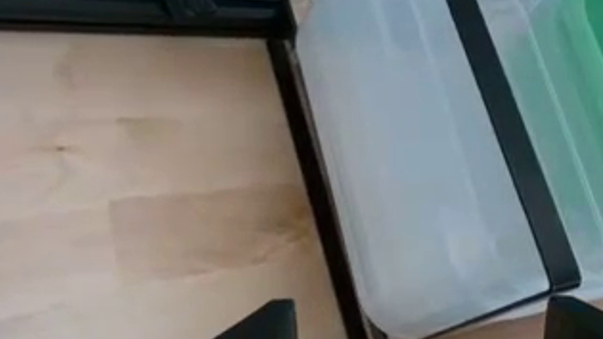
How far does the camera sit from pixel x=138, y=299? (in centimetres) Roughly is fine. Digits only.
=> 29
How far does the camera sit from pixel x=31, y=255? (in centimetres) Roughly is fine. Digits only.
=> 28
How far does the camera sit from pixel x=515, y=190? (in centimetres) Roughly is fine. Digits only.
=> 17
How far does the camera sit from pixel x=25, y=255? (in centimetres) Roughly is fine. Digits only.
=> 28
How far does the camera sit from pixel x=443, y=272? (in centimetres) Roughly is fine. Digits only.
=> 22
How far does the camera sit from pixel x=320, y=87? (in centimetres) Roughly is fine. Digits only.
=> 31
